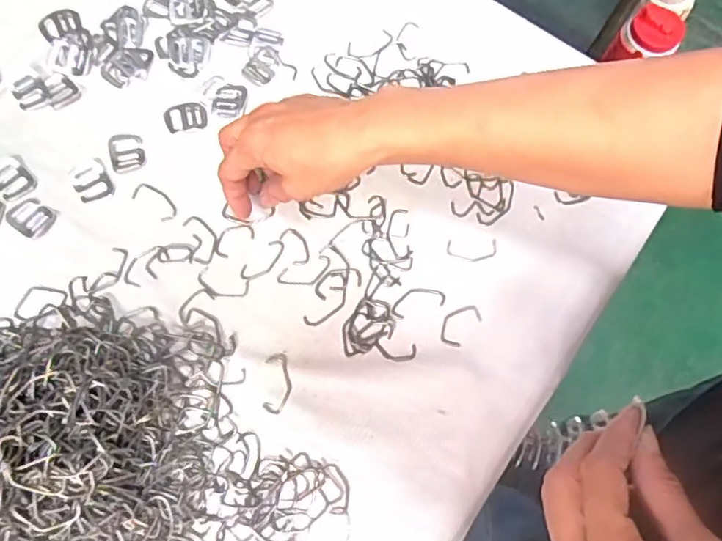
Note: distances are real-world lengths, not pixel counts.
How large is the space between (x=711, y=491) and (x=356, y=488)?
209 millimetres

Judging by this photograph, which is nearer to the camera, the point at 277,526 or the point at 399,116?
the point at 399,116

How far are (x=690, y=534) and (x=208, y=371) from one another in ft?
0.973

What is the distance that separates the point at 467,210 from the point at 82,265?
292 mm

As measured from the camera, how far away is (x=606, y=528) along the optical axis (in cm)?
23.8

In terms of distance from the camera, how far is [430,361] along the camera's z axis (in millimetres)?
416

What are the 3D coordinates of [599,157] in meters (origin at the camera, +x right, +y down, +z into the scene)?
(0.123, -0.059, 0.301)

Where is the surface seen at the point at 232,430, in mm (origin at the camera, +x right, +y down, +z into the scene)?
(-87, 109, 398)

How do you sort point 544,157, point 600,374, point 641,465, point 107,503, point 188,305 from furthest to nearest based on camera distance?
point 600,374, point 188,305, point 107,503, point 544,157, point 641,465

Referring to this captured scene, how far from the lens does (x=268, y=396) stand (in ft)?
1.334

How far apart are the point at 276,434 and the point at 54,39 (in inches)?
14.51

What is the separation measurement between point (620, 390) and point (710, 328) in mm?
214

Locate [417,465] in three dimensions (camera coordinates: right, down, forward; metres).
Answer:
(0.038, 0.132, 0.394)

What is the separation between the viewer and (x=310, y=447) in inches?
15.65

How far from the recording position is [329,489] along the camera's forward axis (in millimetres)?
388

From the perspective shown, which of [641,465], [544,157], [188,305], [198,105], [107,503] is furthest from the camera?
[198,105]

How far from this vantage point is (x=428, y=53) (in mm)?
494

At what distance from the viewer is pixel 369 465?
395 mm

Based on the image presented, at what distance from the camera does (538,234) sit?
0.453 m

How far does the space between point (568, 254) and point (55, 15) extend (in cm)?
46.1

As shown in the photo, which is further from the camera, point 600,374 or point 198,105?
point 600,374

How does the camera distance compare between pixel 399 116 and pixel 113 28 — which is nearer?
pixel 399 116

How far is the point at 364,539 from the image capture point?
38.1cm
